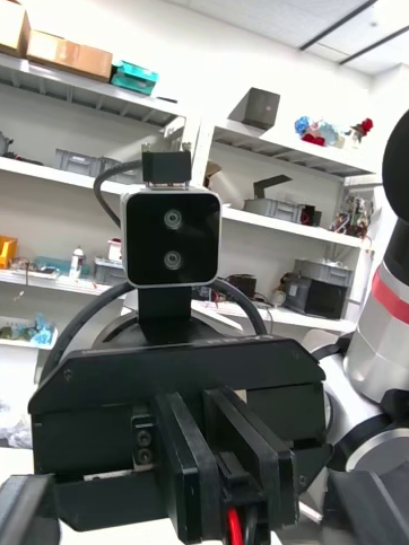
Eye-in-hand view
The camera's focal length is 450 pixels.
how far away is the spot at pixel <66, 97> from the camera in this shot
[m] 2.613
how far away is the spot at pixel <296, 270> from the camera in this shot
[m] 3.231
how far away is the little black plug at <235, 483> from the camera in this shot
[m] 0.110
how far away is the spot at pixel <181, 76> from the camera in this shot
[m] 3.042
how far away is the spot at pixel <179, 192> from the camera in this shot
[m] 0.186
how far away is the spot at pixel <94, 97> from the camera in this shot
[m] 2.525
